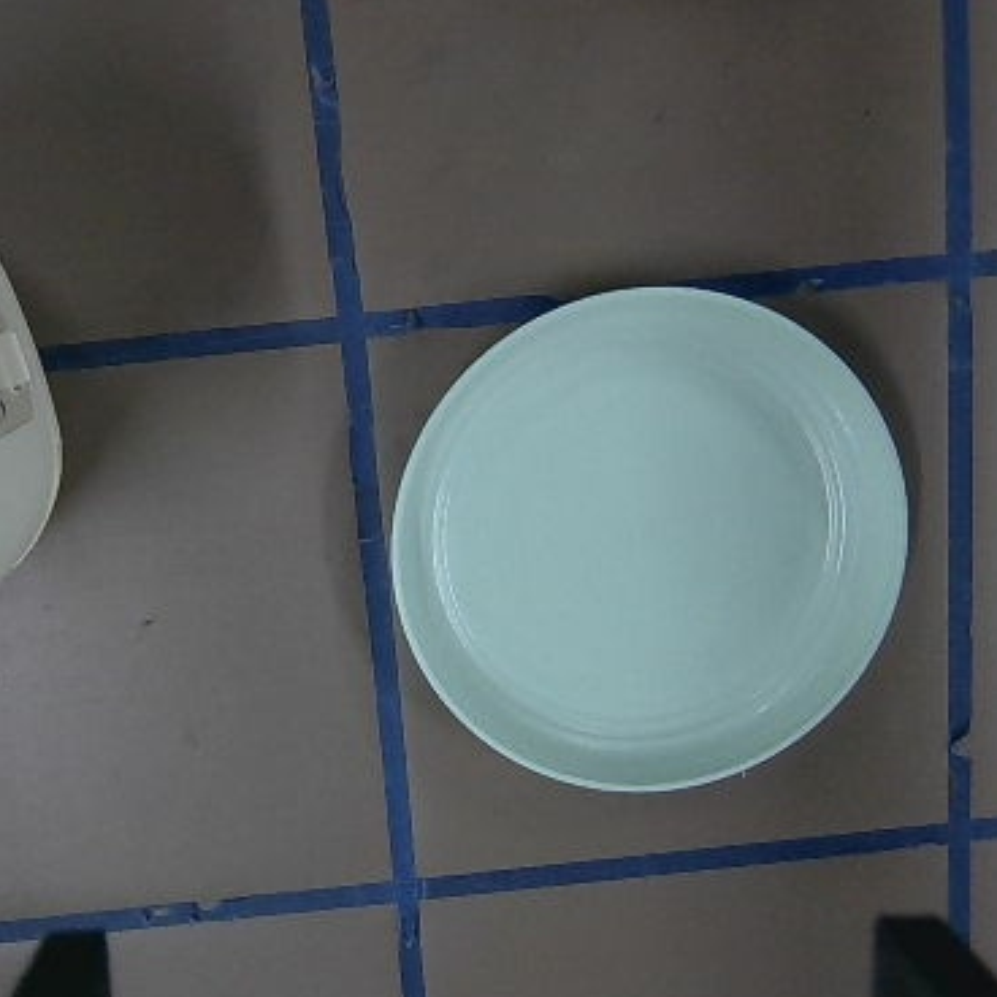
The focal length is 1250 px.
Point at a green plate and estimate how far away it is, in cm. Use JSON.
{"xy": [651, 529], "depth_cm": 50.3}
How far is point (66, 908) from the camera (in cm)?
53.6
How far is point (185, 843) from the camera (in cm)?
53.1
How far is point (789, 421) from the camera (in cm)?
49.3
